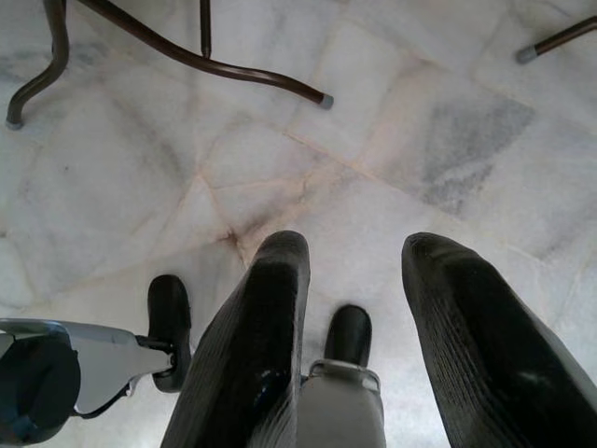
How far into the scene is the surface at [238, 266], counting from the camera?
67.5 centimeters

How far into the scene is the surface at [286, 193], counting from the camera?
68.7 centimeters

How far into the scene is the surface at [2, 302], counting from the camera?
70.0 centimeters

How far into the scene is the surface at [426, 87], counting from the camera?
69.6 centimeters

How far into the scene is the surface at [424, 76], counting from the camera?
70.0 centimeters

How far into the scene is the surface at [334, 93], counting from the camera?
70.9 centimeters

